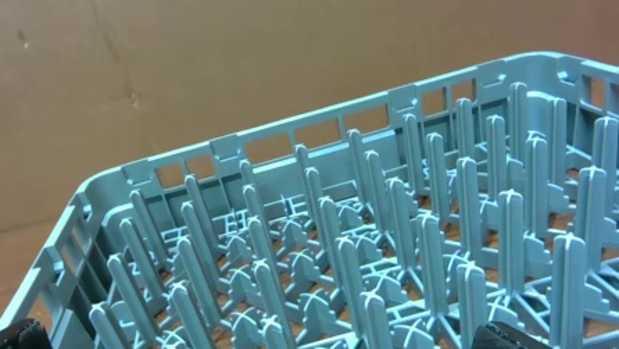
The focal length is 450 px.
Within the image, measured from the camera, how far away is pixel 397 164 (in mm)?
479

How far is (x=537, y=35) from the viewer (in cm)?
60.6

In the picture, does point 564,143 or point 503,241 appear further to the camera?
point 564,143

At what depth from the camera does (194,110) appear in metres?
0.581

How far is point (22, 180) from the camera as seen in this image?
0.587 meters

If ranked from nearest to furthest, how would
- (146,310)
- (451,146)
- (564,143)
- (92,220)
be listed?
(146,310) → (92,220) → (564,143) → (451,146)

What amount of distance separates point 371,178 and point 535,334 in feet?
0.583

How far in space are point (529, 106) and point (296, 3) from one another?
11.11 inches

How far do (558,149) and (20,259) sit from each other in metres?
0.618

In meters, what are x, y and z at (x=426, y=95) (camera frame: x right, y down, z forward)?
(0.128, -0.087, 0.517)

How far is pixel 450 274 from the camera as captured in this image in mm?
321

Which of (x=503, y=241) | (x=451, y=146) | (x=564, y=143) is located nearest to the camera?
(x=503, y=241)

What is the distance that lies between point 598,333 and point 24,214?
2.197ft

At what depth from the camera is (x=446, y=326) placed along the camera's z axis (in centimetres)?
30.2

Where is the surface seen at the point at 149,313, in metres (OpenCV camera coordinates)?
(-0.123, 0.107, 0.333)

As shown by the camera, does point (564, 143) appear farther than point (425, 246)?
Yes

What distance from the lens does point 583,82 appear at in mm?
430

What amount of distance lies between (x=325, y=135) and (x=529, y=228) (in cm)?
22.9

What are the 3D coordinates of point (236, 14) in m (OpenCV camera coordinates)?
(-0.089, -0.193, 0.539)

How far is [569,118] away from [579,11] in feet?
0.751

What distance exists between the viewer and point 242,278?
0.355m

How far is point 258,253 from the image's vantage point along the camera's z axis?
0.323 meters

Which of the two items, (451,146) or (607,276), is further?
(451,146)
